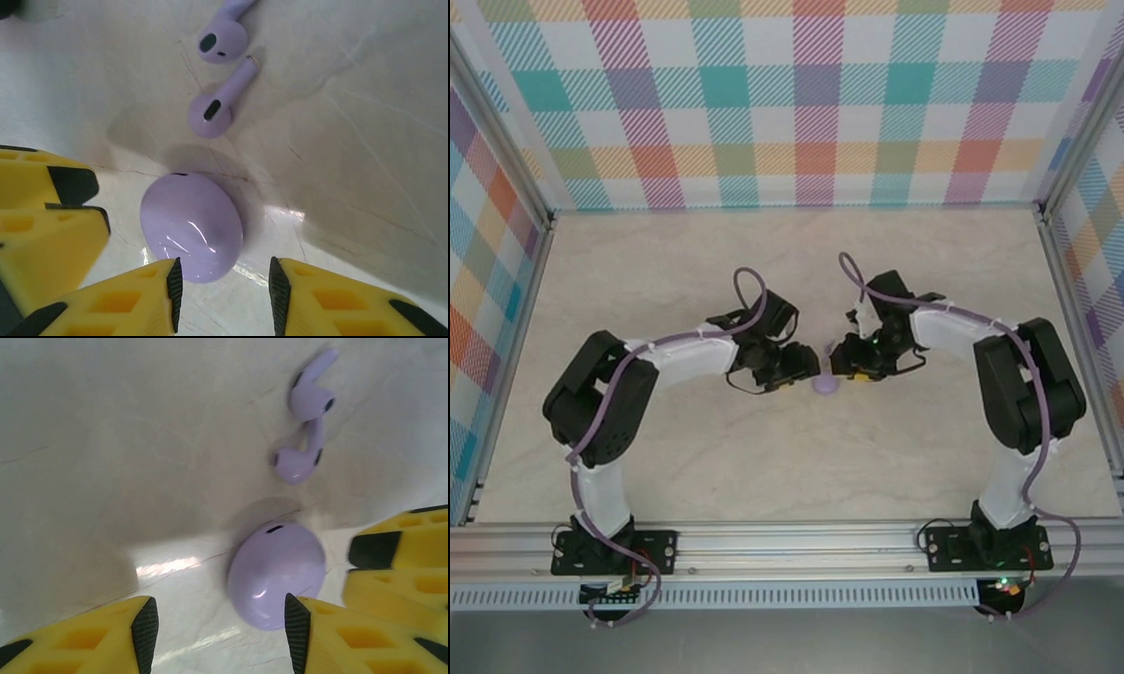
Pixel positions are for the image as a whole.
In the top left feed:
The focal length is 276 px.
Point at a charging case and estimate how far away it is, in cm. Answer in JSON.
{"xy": [191, 226], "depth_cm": 10.6}
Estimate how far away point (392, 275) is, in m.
0.09
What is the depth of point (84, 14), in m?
0.13
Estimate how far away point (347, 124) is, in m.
0.08
